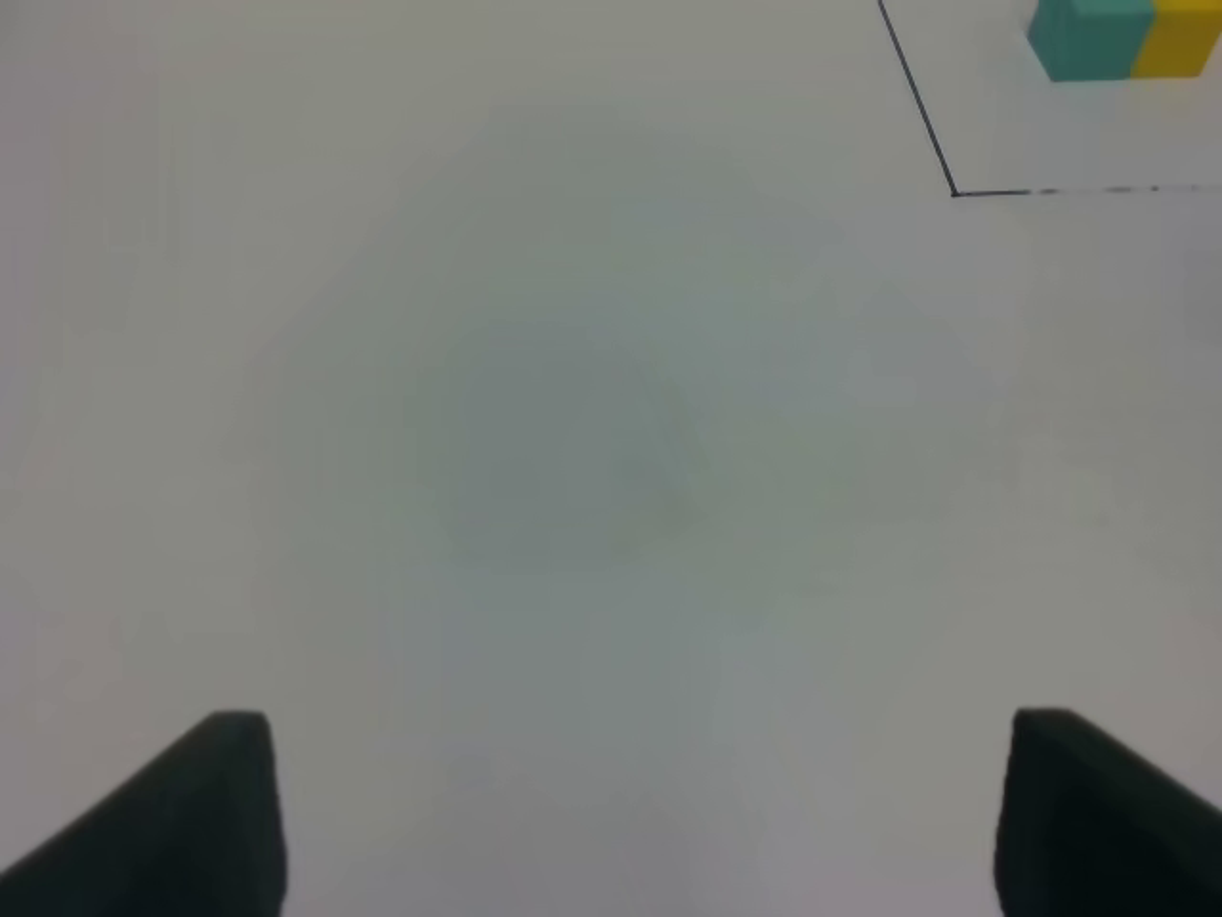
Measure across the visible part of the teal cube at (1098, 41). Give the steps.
True span ≈ 5.4 cm
Edges: (1030, 41), (1142, 41)
Span in the image = 1142 - 1030 = 112 px
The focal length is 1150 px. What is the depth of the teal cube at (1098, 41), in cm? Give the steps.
Depth = focal length × true span / span in the image = 1150 × 5.4 / 112 = 55.4 cm
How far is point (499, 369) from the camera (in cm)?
45.6
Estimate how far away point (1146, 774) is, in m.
0.105
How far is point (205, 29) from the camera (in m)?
0.579
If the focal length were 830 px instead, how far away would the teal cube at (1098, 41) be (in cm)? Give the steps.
Depth = focal length × true span / span in the image = 830 × 5.4 / 112 = 40.0 cm
